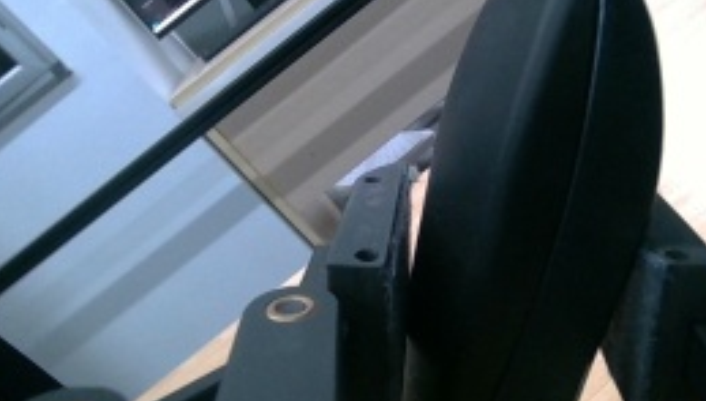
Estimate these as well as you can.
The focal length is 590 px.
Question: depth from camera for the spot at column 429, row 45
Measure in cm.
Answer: about 155.8 cm

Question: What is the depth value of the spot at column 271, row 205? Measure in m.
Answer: about 1.579 m

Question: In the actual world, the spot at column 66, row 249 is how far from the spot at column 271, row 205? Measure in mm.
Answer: about 474 mm

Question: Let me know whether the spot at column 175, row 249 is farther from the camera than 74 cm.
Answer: yes

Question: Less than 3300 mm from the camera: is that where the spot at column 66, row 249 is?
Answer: yes

